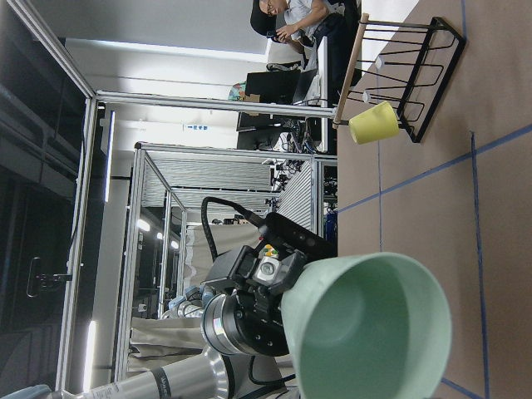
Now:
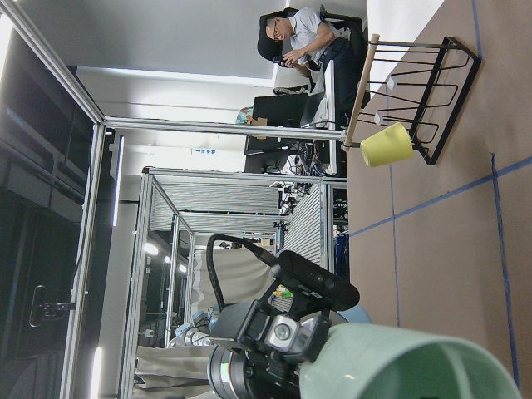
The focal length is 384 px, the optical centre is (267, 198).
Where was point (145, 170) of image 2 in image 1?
[137, 146]
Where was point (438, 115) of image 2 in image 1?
[424, 95]
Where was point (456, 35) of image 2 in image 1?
[444, 15]
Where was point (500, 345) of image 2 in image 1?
[472, 310]
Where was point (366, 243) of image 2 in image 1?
[353, 219]
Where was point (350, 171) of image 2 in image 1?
[340, 149]
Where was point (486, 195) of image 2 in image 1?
[465, 172]
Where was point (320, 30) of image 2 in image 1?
[314, 5]
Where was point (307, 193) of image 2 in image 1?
[298, 170]
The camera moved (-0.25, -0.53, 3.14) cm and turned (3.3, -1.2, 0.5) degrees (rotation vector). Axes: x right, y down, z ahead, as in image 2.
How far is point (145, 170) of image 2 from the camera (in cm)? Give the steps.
In image 1: (137, 146)
Lens distortion: small
With the camera's turn undone = (137, 146) rotated by (-3.3, 1.2, -0.5) degrees = (146, 170)
Shift in x = 146 - 145 = 1 px, too small to triangulate
Depth by eye ≈ 199.9 cm
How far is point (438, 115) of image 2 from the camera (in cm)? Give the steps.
In image 1: (424, 95)
Lens distortion: small
With the camera's turn undone = (424, 95) rotated by (-3.3, 1.2, -0.5) degrees = (430, 116)
Shift in x = 430 - 438 = -8 px, too small to triangulate
Depth by eye ≈ 79.7 cm
